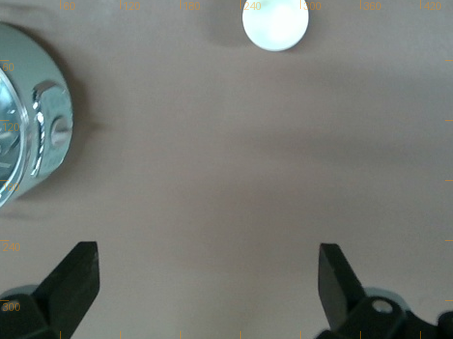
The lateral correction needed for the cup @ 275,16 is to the right.
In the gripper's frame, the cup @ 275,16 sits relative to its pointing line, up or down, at 0.165 m up.
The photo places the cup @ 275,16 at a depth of 0.462 m.
